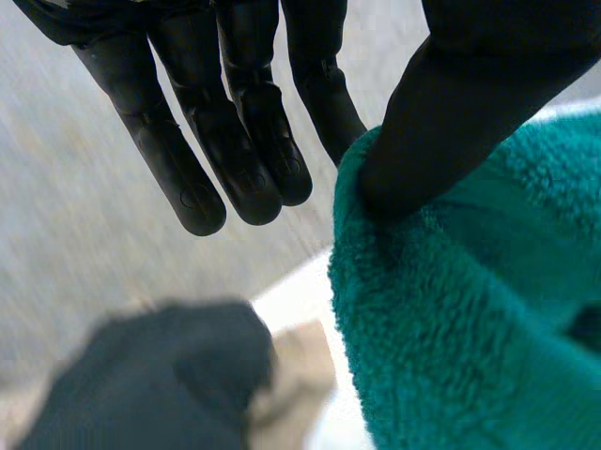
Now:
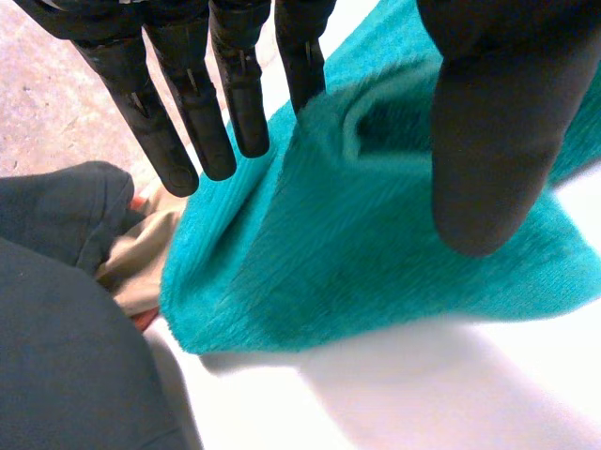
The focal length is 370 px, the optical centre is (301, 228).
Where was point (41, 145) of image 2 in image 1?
[187, 256]
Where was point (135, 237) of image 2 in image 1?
[270, 397]
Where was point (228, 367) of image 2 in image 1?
out of view
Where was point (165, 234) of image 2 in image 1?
[292, 399]
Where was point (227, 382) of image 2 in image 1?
out of view
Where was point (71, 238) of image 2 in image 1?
[234, 401]
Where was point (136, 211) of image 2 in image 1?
[266, 360]
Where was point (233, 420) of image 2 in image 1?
out of view
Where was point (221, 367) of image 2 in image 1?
out of view
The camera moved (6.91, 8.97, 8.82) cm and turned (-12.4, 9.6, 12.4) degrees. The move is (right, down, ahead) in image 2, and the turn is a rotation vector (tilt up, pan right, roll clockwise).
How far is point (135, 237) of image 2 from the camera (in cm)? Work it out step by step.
Match in image 1: (270, 397)
Lens distortion: small
Without the rotation = (270, 397) rotated by (12.4, -9.6, -12.4) degrees = (238, 319)
Parallax in x = 238 - 135 = 103 px
Pixels from centre = 238 - 301 = -63 px
Depth = (focal length · move right - pixels from centre · move ahead) / parallax = (370 · 6.91 - (-63) · 8.82) / 103 = (2556.7 - (-555.66)) / 103 = 3112.36 / 103 = 30.2 cm
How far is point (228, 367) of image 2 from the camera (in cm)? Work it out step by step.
Match in image 1: out of view, so can't triangulate
Estimated depth ≈ 21.2 cm
